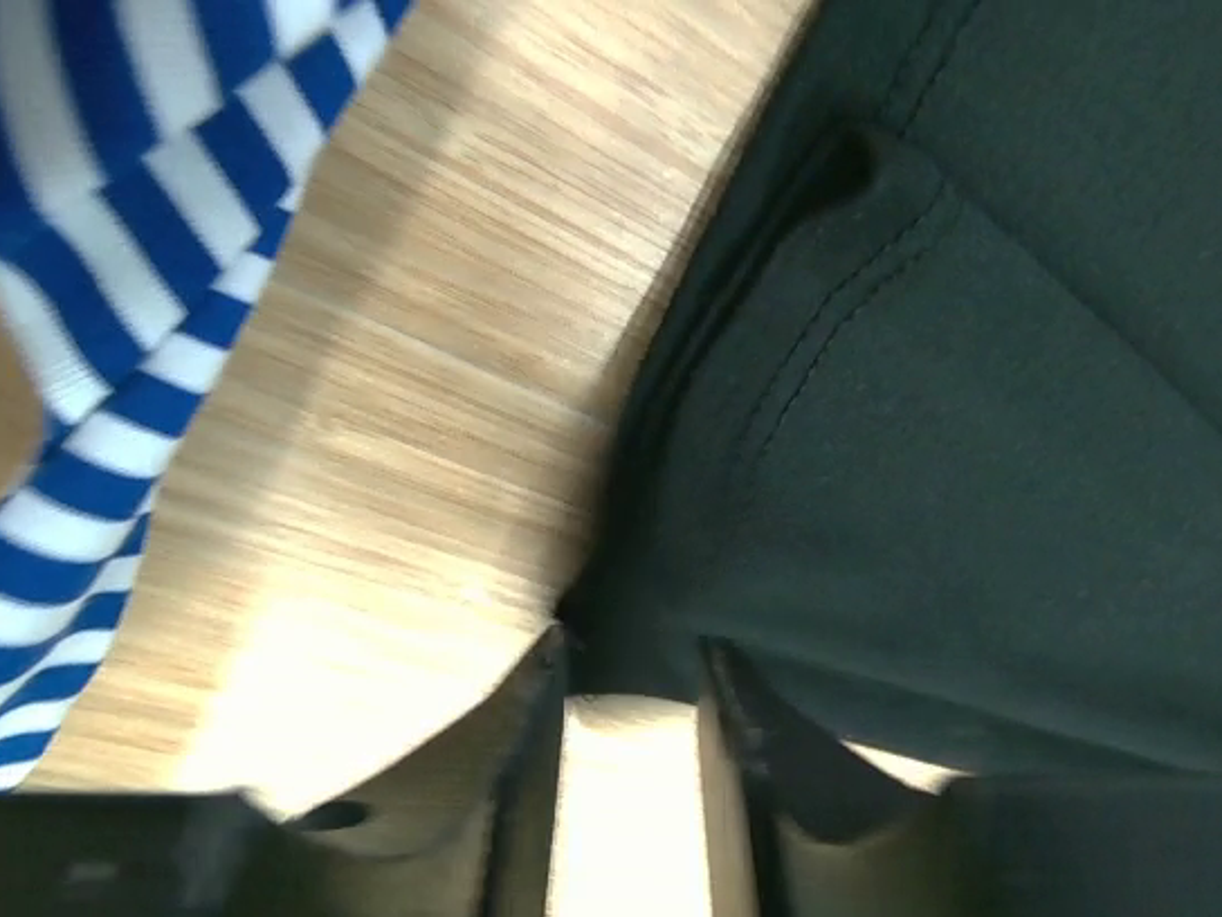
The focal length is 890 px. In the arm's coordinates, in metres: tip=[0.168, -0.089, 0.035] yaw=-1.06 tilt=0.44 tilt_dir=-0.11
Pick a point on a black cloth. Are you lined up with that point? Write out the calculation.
Black cloth: at (996, 439)
Going straight down, the gripper lands at: (604, 579)
Gap right in the picture ≈ 0.080 m
Gap up in the picture ≈ 0.022 m
Picture right, in the arm's axes = (cos(yaw), sin(yaw)) = (cos(-1.06), sin(-1.06)) = (0.489, -0.872)
Picture up, in the arm's axes = (-sin(yaw), cos(yaw)) = (0.872, 0.489)
Move = gap right × picture right + gap up × picture up = 0.080 × (0.489, -0.872) + 0.022 × (0.872, 0.489) = (0.058, -0.059) m
Target = tip + move = (0.168, -0.089) + (0.058, -0.059) = (0.226, -0.148) m
Length of the move = √(0.058² + (-0.059)²) = 0.083 m
Lined up (within 0.02 m)? 0.083 ≥ 0.02, so no
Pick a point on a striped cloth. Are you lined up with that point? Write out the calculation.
Striped cloth: at (131, 140)
Going straight down, the gripper lands at: (604, 579)
Gap right in the picture ≈ -0.048 m
Gap up in the picture ≈ 0.083 m
Picture right, in the arm's axes = (cos(yaw), sin(yaw)) = (cos(-1.06), sin(-1.06)) = (0.489, -0.872)
Picture up, in the arm's axes = (-sin(yaw), cos(yaw)) = (0.872, 0.489)
Move = gap right × picture right + gap up × picture up = -0.048 × (0.489, -0.872) + 0.083 × (0.872, 0.489) = (0.049, 0.082) m
Target = tip + move = (0.168, -0.089) + (0.049, 0.082) = (0.217, -0.007) m
Length of the move = √(0.049² + 0.082²) = 0.096 m
Lined up (within 0.02 m)? 0.096 ≥ 0.02, so no
